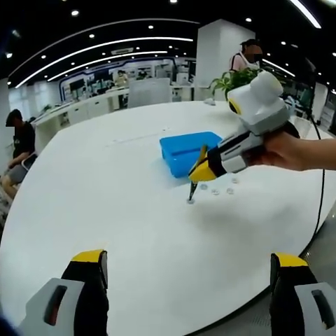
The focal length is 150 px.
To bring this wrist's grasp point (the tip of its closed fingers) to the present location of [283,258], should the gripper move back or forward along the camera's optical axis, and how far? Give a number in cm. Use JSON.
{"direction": "back", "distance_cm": 4.3}

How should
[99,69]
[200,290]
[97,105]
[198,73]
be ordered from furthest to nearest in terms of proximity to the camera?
[99,69], [198,73], [97,105], [200,290]

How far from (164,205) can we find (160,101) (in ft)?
4.513

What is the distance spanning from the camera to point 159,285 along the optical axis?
0.162 meters

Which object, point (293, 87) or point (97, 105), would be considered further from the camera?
point (293, 87)

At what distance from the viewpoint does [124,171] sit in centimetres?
38.7

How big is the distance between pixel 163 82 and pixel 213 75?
162.0 centimetres

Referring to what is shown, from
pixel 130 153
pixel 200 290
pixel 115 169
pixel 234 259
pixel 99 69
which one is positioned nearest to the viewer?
pixel 200 290

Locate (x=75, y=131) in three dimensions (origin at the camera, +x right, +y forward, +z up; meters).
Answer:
(-0.565, 0.756, 0.230)

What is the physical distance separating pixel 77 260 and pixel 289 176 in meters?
0.491

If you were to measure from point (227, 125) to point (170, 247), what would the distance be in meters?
0.616

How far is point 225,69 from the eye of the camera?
209.4cm

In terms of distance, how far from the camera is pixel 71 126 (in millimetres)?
873

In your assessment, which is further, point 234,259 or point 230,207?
point 230,207

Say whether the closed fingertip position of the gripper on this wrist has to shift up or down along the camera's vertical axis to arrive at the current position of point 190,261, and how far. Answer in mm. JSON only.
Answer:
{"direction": "down", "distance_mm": 74}

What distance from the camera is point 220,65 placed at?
2.165 metres

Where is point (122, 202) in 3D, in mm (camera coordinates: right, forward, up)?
(-98, 299, -71)

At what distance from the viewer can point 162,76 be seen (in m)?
2.640

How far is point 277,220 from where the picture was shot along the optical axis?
0.737 ft

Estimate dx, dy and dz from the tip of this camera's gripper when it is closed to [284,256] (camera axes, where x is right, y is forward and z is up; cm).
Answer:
(6.1, -4.2, 0.6)

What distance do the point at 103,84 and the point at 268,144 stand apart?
17.211 feet

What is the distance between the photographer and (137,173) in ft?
1.238

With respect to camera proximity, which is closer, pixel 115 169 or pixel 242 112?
pixel 242 112

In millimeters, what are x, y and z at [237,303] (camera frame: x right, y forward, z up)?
(88, 122, -187)

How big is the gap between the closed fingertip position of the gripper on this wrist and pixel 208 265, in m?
0.113

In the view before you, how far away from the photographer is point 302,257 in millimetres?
145

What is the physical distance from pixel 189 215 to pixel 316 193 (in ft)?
1.248
